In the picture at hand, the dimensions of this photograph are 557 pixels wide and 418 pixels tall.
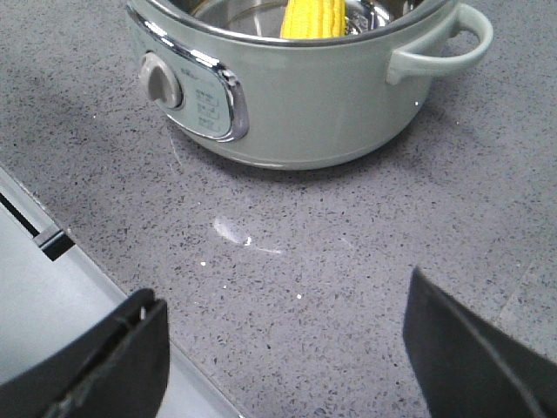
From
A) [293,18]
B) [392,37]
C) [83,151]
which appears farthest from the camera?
[83,151]

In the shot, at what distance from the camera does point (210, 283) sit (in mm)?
304

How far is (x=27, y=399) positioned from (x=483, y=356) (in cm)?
7.6

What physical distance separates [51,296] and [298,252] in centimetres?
110.7

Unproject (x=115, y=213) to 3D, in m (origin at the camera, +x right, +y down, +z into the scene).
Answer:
(-0.125, 0.012, 0.335)

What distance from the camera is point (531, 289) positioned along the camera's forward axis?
0.30 meters

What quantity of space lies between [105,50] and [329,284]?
33.0 cm

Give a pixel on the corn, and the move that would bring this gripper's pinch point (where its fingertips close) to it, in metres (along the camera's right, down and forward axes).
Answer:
(318, 17), offset (0.028, -0.166, 0.204)

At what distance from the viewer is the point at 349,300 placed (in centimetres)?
29.7

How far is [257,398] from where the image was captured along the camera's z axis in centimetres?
26.3

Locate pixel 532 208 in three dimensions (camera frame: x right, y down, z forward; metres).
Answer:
(0.201, 0.008, 0.340)

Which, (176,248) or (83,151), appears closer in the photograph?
(176,248)

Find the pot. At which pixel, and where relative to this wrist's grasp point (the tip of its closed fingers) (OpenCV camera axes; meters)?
(304, 97), offset (0.015, -0.095, 0.151)

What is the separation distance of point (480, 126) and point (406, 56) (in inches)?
6.68

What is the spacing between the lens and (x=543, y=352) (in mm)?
279

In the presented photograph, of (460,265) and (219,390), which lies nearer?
(219,390)

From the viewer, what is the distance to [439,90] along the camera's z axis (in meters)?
0.41

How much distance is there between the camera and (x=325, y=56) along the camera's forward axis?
0.807 feet

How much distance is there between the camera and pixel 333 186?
351mm
